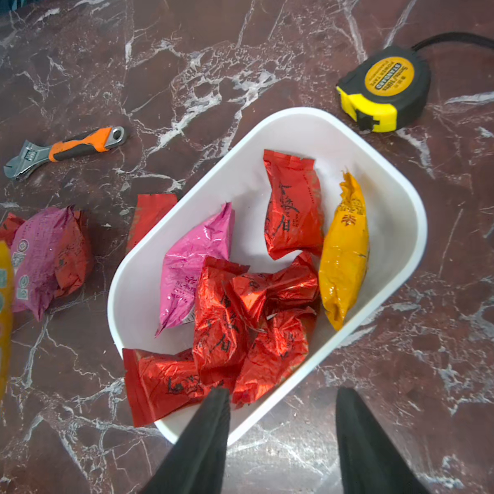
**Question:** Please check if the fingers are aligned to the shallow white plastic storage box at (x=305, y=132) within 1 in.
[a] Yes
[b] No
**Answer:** [b] No

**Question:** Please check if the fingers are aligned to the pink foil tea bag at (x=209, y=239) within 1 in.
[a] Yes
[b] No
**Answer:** [b] No

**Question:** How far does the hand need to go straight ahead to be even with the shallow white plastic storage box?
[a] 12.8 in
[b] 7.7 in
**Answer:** [b] 7.7 in

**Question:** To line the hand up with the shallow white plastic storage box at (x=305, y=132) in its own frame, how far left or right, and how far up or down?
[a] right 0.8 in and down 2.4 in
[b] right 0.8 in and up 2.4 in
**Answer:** [b] right 0.8 in and up 2.4 in

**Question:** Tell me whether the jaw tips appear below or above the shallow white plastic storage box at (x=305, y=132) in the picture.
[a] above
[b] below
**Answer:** [b] below

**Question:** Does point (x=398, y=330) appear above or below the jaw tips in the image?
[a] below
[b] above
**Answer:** [b] above

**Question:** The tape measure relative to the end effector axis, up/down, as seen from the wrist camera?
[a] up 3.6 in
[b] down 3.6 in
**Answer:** [a] up 3.6 in

